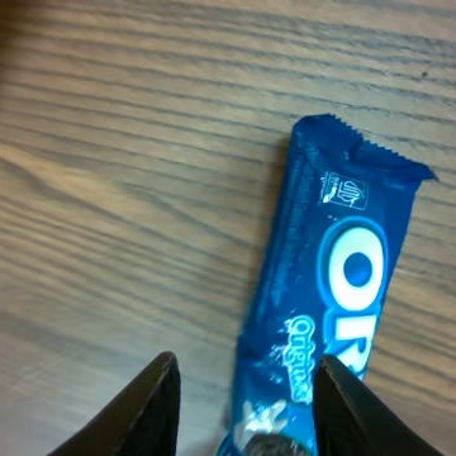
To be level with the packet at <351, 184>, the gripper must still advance 0.061 metres.
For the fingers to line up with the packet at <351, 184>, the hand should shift 0.036 metres right.
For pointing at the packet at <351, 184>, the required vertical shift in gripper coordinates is up.
